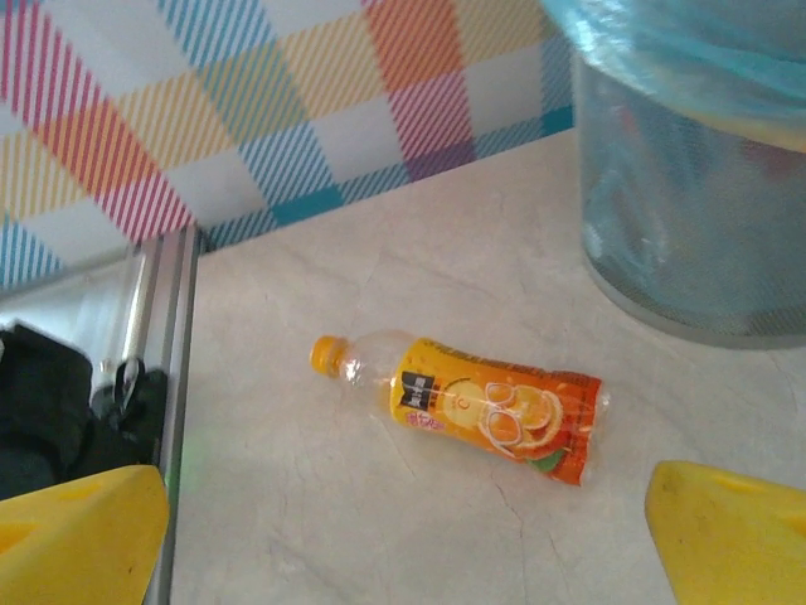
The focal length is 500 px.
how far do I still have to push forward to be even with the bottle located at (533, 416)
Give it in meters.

Looks like 0.156 meters.

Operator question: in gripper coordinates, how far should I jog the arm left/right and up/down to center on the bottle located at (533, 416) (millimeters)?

It's 75 millimeters to the right and 109 millimeters down in the gripper's frame.

